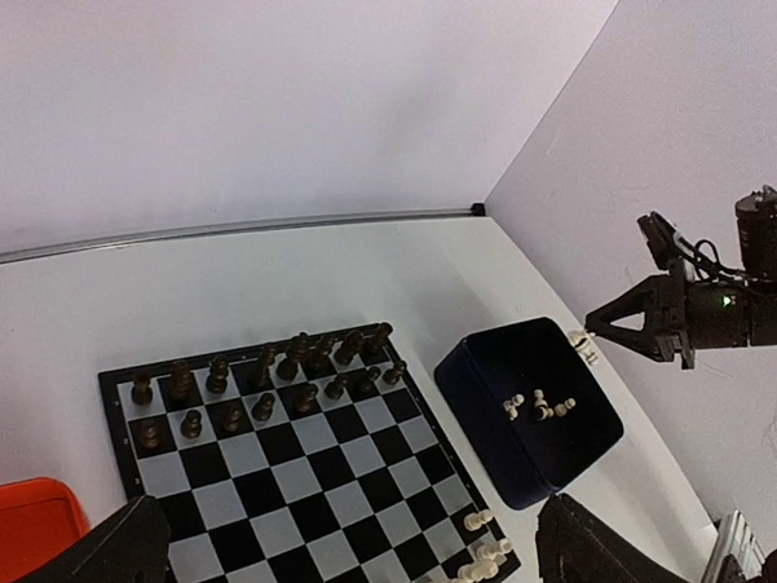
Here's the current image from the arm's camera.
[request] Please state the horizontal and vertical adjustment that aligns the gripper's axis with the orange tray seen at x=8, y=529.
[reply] 235 mm to the left; 143 mm down.
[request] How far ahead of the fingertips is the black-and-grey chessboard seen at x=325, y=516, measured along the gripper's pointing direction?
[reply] 146 mm.
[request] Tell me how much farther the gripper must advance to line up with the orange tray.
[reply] 62 mm.
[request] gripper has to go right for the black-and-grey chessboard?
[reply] No.
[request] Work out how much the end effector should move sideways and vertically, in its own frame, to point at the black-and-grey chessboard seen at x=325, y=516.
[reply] 20 mm to the left; 188 mm down.
